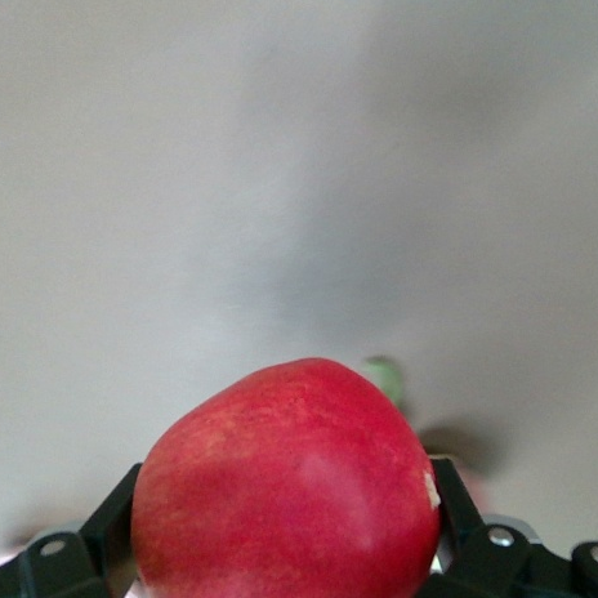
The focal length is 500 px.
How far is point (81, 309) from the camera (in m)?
0.35
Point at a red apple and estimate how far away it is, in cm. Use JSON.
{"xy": [290, 487], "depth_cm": 11.1}
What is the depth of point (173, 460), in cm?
12.1
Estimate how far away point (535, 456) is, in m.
0.37
